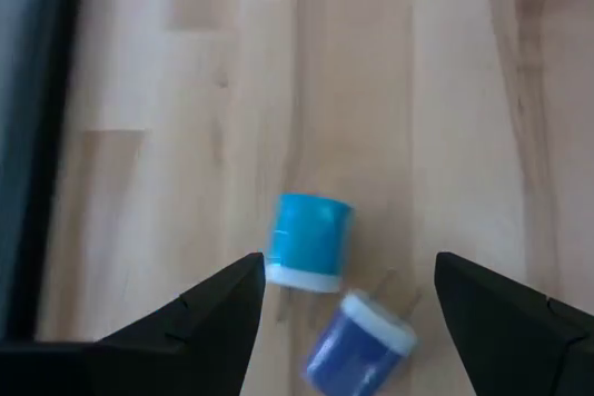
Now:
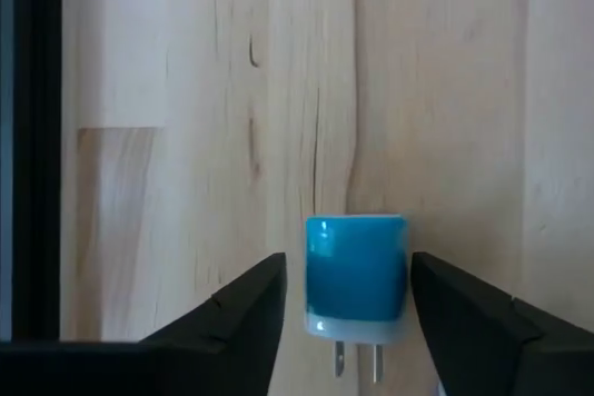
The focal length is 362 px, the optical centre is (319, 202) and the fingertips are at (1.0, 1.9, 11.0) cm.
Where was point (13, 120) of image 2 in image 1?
[34, 119]
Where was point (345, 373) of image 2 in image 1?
[284, 317]
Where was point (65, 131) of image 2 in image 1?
[71, 133]
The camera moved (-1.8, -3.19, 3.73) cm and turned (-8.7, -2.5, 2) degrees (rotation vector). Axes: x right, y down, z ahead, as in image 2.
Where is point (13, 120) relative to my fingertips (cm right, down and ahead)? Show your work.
Same point in image 1: (34, 119)
Lens distortion: small
With the camera's turn undone = (34, 119) rotated by (8.7, 2.5, -2) degrees = (43, 73)
Shift in y = 73 - 120 = -47 px
Pixels from centre = 73 - 202 = -129 px
Depth = (focal length × move down - pixels from centre × move ahead) / shift = (362 × (-3.19) - (-129) × 3.73) / (-47) = (-1154.78 - (-481.17)) / (-47) = -673.61 / (-47) = 14.3 cm
Right of the camera = (x - centre x) × depth / focal length = (13 - 319) × 14.3 / 362 = -12.1 cm
Down from the camera = (y - centre y) × depth / focal length = (120 - 202) × 14.3 / 362 = -3.2 cm
From the fingertips = (right, down, depth) - fingertips = (-12.1, -3.2, 14.3) - (1.0, 1.9, 11.0) = (-13.1, -5.1, 3.3) cm
If I closed now, would that point be between the fingertips? no
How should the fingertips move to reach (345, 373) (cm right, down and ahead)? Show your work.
Same point in image 1: (284, 317)
Lens distortion: small
With the camera's turn undone = (284, 317) rotated by (8.7, 2.5, -2) degrees = (304, 259)
Shift in y = 259 - 373 = -114 px
Pixels from centre = 259 - 202 = 57 px
Depth = (focal length × move down - pixels from centre × move ahead) / shift = (362 × (-3.19) - 57 × 3.73) / (-114) = (-1154.78 - 212.61) / (-114) = -1367.39 / (-114) = 12.0 cm
Right of the camera = (x - centre x) × depth / focal length = (345 - 319) × 12.0 / 362 = 0.9 cm
Down from the camera = (y - centre y) × depth / focal length = (373 - 202) × 12.0 / 362 = 5.7 cm
From the fingertips = (right, down, depth) - fingertips = (0.9, 5.7, 12.0) - (1.0, 1.9, 11.0) = (-0.1, 3.8, 1.0) cm
If I closed now, would that point be between the fingertips? no
